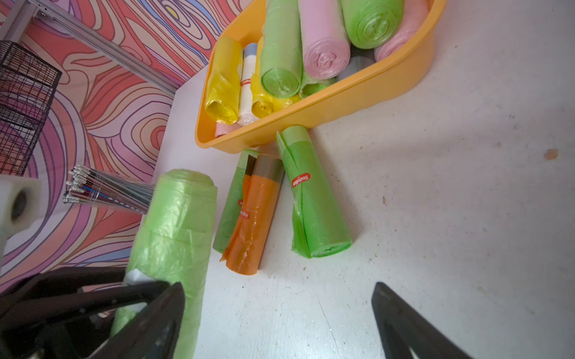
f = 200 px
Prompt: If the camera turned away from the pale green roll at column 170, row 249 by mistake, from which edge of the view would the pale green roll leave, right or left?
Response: left

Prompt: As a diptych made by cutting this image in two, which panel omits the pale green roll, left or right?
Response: right

